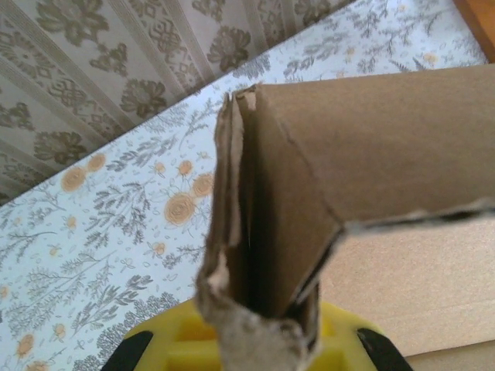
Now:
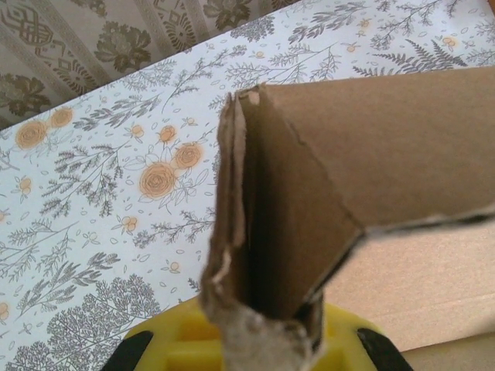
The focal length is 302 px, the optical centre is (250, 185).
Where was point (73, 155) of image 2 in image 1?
[108, 194]
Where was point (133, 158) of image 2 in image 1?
[158, 192]
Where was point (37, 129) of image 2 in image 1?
[77, 174]
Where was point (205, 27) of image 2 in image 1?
[210, 71]
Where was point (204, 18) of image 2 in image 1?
[209, 64]
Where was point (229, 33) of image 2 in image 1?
[231, 74]
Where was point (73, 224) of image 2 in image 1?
[112, 253]
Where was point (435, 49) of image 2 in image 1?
[416, 66]
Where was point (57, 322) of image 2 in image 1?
[104, 338]
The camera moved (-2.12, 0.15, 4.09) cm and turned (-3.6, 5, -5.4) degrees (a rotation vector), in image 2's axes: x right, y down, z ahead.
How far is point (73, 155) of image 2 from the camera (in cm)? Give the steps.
Match in image 1: (108, 194)
Lens distortion: small
Without the rotation = (108, 194) rotated by (3.6, -5, 5.4) degrees = (75, 160)
Parallax in y = 160 - 155 = 5 px, too small to triangulate
Depth ≈ 34.4 cm
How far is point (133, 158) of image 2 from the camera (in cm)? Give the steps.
Match in image 1: (158, 192)
Lens distortion: small
Without the rotation = (158, 192) rotated by (3.6, -5, 5.4) degrees = (129, 163)
Parallax in y = 163 - 158 = 5 px, too small to triangulate
Depth ≈ 33.3 cm
